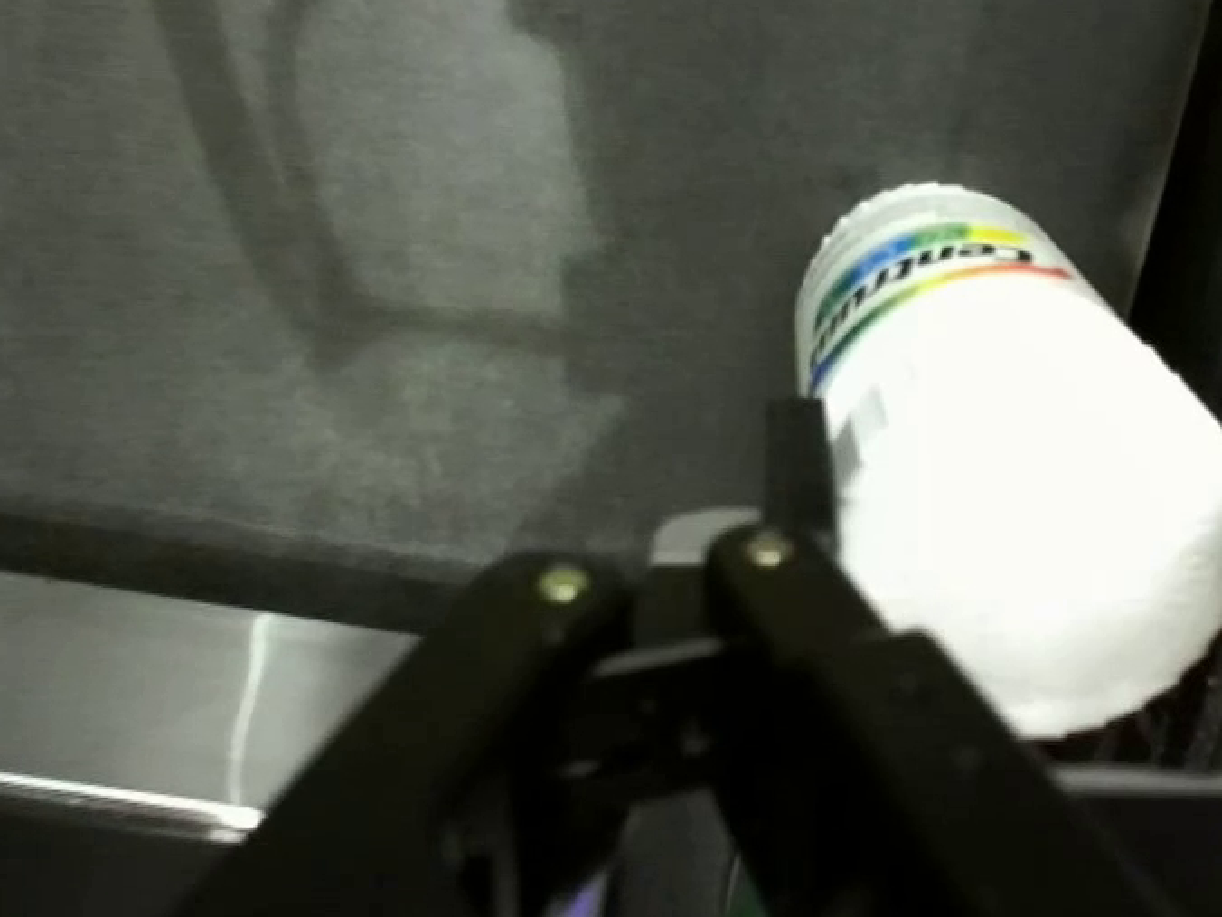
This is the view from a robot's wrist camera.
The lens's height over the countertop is 256 mm.
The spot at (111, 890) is 83 mm above the countertop.
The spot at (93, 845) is 80 mm above the countertop.
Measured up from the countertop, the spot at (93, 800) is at 75 mm.
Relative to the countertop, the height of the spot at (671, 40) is 0 mm.
